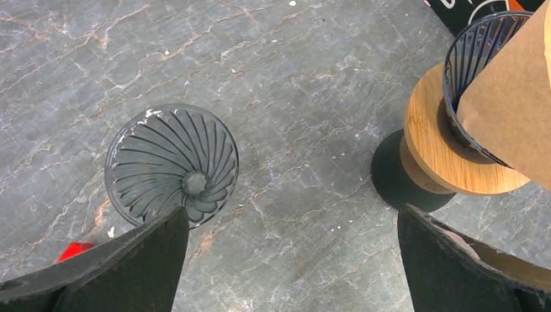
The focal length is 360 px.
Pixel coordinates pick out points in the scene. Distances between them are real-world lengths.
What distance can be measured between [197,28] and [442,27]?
0.287 m

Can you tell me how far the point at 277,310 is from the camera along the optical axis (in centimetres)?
34.6

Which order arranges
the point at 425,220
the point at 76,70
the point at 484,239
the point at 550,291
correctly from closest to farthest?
the point at 550,291 → the point at 425,220 → the point at 484,239 → the point at 76,70

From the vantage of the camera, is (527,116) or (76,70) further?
(76,70)

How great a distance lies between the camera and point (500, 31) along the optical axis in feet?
0.671

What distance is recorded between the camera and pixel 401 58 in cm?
41.4

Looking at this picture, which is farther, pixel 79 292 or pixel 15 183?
pixel 15 183

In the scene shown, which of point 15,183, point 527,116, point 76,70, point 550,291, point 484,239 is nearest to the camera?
point 550,291

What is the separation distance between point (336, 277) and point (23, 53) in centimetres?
42.6

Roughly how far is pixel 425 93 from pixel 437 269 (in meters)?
0.173

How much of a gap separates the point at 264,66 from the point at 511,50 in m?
0.285

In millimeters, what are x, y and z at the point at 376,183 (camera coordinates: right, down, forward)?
(105, 29, 371)

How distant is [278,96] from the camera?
0.406 meters

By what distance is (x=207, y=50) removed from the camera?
424mm

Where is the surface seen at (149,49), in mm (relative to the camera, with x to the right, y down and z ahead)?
(-143, -121, 426)

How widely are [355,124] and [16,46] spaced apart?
0.394 metres

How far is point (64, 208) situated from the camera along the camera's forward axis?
0.380 metres

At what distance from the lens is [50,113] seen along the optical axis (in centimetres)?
40.8

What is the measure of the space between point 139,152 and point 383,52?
0.935ft

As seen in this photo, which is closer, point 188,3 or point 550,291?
point 550,291

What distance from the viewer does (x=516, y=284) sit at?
67mm

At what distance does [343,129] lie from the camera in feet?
1.289

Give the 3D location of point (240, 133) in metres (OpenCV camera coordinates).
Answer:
(-0.037, -0.024, 0.396)
